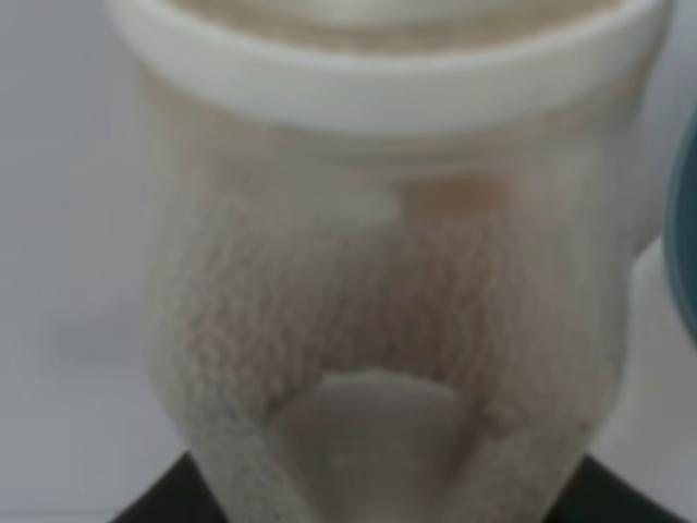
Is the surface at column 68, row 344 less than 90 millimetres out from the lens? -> nope
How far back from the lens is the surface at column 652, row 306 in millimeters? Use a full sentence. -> Measured from the camera, the surface at column 652, row 306 is 153 millimetres away.
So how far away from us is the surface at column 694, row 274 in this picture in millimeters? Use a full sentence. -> The camera sees the surface at column 694, row 274 at a depth of 139 millimetres.
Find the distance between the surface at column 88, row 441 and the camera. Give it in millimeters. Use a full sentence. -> The surface at column 88, row 441 is at a depth of 207 millimetres.
